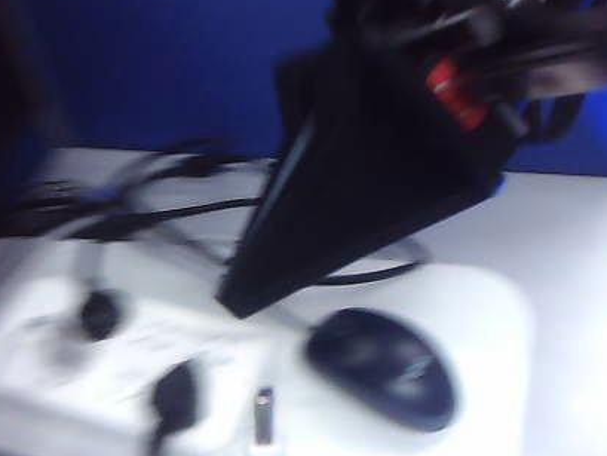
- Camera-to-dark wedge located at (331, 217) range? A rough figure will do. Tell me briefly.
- Around 20 cm.
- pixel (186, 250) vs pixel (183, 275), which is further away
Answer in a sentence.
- It would be pixel (186, 250).
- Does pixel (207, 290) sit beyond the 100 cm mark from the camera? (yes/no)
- no
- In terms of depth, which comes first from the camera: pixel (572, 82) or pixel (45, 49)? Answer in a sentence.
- Pixel (572, 82) is nearer.
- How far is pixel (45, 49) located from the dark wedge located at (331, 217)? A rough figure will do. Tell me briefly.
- About 59 cm, straight-line.
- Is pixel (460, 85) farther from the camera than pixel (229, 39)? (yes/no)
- no
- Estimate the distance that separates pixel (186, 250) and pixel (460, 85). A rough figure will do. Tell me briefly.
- ~48 cm
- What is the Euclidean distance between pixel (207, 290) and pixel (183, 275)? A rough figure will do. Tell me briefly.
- About 3 cm, straight-line.
